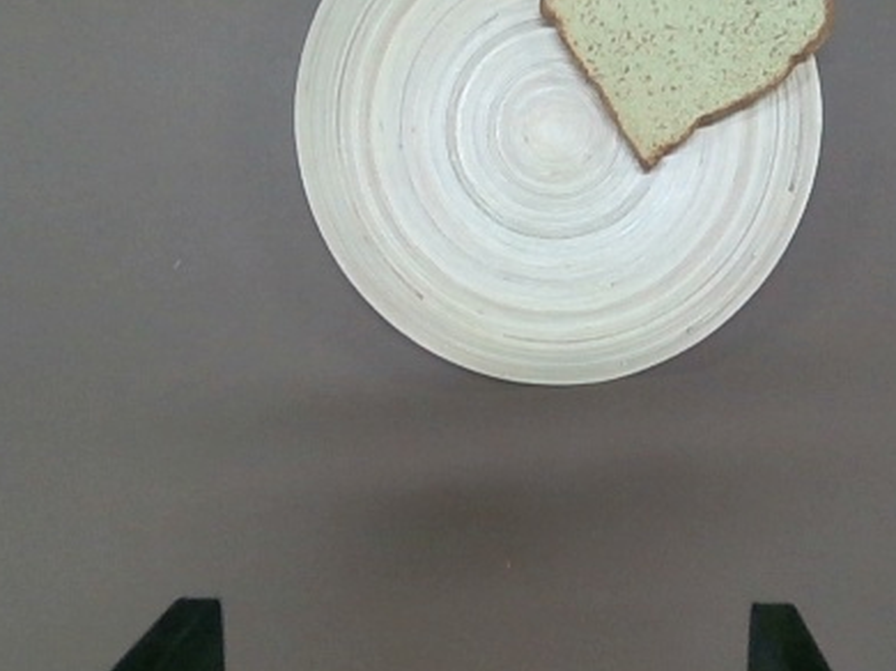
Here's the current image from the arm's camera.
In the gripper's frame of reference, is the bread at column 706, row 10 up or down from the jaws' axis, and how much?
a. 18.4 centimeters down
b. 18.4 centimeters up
b
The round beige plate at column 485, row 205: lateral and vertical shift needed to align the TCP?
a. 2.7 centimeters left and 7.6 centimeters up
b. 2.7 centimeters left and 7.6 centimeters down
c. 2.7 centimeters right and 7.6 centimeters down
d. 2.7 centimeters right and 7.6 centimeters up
a
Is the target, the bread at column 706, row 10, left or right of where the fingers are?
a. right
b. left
a
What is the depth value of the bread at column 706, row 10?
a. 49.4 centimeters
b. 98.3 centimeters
a
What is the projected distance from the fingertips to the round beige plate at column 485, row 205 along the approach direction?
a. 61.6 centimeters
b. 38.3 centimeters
b
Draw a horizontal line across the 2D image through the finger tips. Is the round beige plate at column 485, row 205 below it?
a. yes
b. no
b
